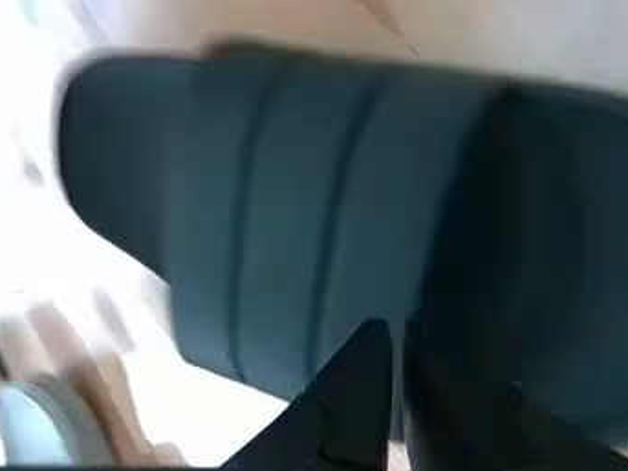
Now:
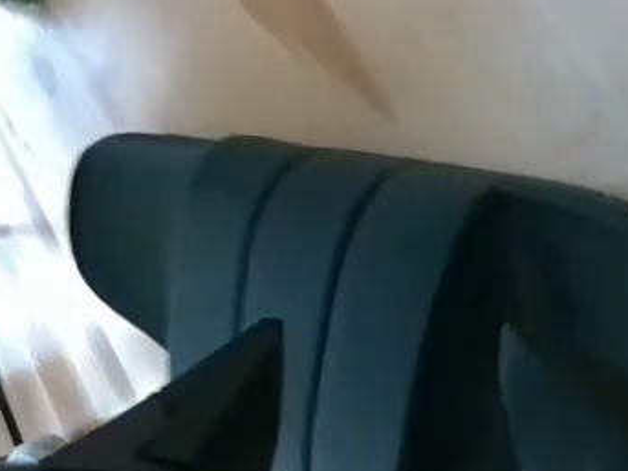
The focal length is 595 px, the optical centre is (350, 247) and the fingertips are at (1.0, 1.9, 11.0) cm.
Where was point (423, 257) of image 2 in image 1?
[431, 160]
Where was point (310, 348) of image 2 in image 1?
[312, 260]
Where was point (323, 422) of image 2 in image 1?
[329, 334]
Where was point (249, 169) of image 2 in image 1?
[241, 85]
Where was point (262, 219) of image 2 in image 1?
[261, 135]
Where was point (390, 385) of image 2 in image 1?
[397, 292]
